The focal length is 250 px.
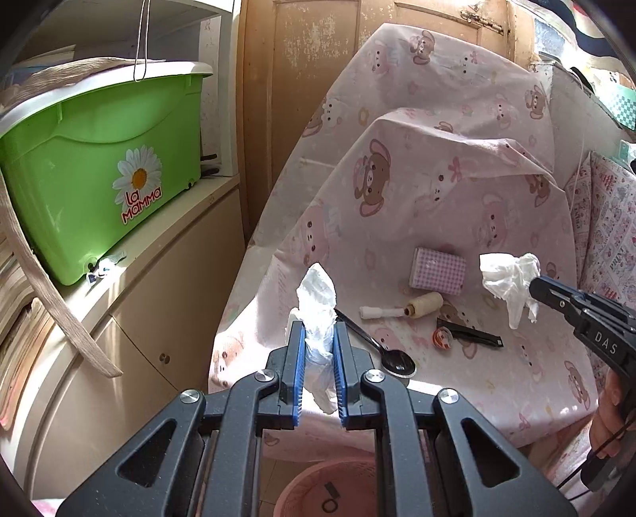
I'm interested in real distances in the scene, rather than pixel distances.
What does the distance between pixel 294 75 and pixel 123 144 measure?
478 millimetres

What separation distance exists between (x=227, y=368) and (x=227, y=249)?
1.389ft

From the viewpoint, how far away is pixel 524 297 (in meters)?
0.154

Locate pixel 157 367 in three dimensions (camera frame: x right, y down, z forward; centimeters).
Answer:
(-30.0, 19.3, 36.1)

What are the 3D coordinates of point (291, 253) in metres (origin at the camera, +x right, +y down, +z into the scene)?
(-0.028, -0.014, 0.285)

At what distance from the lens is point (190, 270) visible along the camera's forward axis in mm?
443

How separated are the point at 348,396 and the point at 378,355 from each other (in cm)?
17.5

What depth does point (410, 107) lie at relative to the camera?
1.182 feet

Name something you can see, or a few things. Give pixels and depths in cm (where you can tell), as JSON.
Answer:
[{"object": "wooden door", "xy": [315, 59], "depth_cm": 46.8}, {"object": "pink bear-print cloth", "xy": [457, 207], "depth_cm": 27.7}, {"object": "beige cabinet", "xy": [131, 318], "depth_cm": 29.5}, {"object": "green LA MAMMA bin", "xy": [103, 171]}, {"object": "small round cap", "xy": [443, 338], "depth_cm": 23.6}, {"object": "black spoon", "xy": [378, 342], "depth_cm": 24.6}]

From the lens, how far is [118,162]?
9.67 inches

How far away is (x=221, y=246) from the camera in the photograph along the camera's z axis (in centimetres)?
55.1

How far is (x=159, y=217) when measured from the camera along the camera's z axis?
1.239 feet

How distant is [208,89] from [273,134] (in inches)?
9.61

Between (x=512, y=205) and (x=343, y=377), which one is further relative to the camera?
(x=512, y=205)

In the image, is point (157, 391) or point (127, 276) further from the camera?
point (157, 391)

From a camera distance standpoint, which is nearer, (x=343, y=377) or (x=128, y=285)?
(x=343, y=377)

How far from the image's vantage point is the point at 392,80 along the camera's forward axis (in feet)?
1.123

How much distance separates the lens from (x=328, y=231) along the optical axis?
29.4 cm
